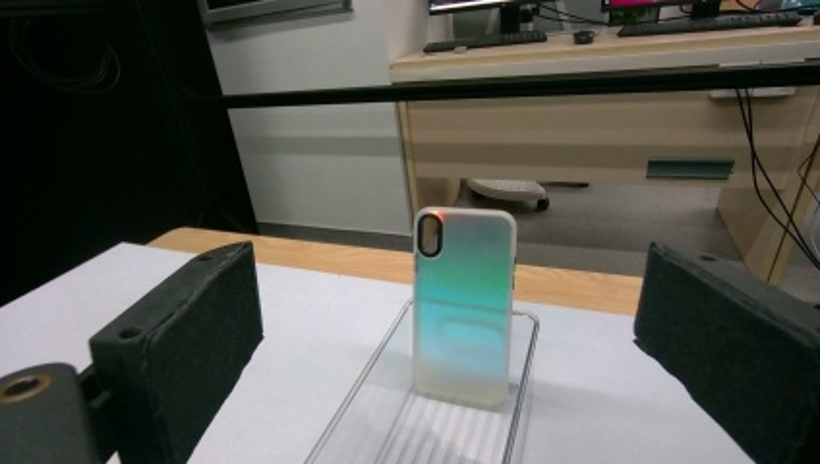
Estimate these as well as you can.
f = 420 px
Query: Determine the physical width of the phone case located at (465, 254). I need it in inches.
Result: The phone case located at (465, 254): about 2.8 inches.
